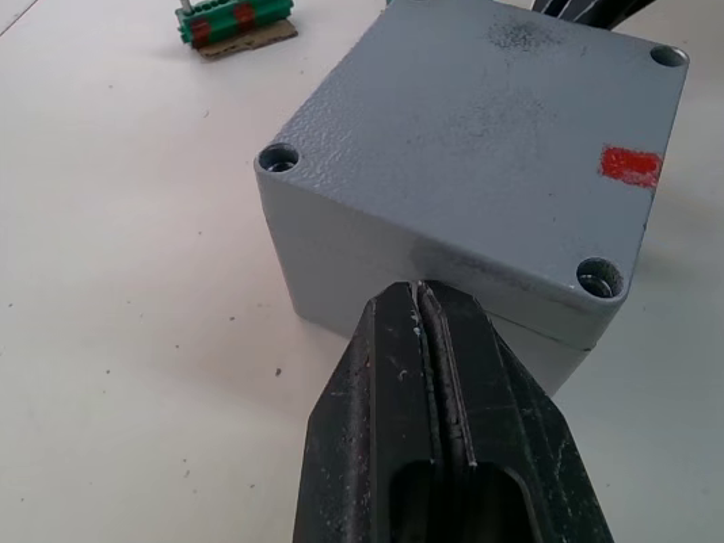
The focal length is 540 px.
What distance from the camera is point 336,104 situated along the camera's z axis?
0.109 metres

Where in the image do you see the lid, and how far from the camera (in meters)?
(472, 136), 0.104 meters

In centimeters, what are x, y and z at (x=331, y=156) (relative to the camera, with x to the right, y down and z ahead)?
(-0.6, -2.2, 10.0)

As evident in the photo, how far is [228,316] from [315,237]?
0.187 ft

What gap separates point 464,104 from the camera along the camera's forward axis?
0.109 meters

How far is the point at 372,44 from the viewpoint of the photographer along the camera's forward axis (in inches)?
4.77

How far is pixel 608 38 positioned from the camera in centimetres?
12.2

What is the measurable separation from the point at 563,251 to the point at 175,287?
4.46 inches

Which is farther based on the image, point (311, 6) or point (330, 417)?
point (311, 6)

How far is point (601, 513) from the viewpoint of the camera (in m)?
0.056

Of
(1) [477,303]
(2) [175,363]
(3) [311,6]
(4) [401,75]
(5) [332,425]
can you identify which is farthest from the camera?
(3) [311,6]

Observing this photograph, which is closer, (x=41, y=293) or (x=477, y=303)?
(x=477, y=303)

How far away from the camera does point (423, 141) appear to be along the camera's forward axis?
0.103 meters

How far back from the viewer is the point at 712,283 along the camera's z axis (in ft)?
0.499

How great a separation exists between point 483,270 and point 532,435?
33 millimetres

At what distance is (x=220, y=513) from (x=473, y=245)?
8.6 centimetres

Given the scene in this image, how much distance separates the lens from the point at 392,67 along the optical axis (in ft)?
0.381

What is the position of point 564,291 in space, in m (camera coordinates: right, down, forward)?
(0.032, 0.003, 0.085)
